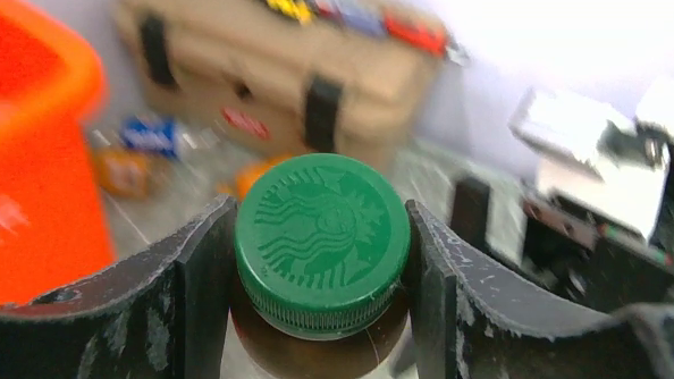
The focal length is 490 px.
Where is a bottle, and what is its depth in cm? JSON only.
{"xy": [320, 305], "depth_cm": 10.6}
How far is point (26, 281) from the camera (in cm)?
34.2
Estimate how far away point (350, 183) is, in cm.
12.6
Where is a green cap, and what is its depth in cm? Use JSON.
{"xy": [320, 221], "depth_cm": 11.8}
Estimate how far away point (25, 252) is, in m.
0.325
